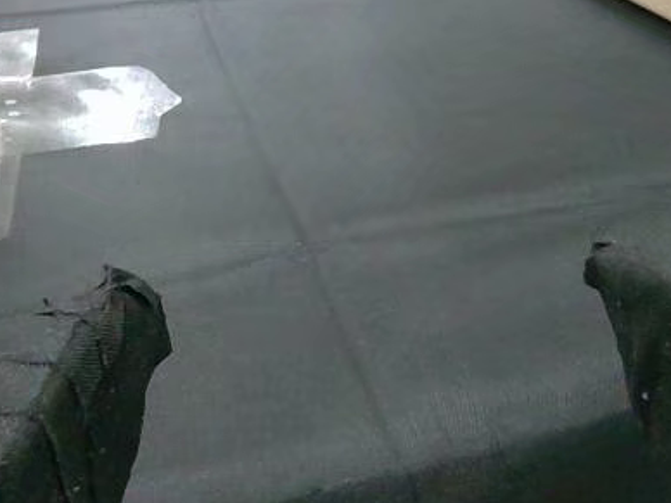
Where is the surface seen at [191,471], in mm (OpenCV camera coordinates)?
(-33, 51, 164)

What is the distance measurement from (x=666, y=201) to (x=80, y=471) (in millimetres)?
226

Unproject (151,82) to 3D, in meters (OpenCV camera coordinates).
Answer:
(-0.078, -0.072, 0.294)

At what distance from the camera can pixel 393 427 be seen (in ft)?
0.570

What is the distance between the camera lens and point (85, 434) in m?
0.077

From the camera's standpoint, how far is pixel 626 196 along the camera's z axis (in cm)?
24.6

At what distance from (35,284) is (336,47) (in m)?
0.183

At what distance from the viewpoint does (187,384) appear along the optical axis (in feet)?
0.593

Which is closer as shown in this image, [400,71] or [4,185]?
[4,185]

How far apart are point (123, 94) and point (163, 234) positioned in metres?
0.092

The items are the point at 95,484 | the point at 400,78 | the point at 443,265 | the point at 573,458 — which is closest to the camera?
the point at 95,484

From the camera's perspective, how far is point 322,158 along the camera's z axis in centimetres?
25.7

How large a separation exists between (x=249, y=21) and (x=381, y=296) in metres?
0.195

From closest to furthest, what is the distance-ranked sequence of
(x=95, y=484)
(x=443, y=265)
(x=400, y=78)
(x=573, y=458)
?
(x=95, y=484) < (x=573, y=458) < (x=443, y=265) < (x=400, y=78)

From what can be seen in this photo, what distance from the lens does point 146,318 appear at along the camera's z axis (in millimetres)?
97

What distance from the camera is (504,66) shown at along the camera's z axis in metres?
0.317

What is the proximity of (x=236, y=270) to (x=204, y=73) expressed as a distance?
125 mm

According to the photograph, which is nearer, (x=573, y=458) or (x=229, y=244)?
(x=573, y=458)

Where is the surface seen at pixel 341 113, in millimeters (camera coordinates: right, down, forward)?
(3, -56, 282)

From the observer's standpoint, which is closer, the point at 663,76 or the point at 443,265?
the point at 443,265

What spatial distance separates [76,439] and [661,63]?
333mm

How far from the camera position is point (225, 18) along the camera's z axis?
344 millimetres

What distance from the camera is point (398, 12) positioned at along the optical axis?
360 millimetres
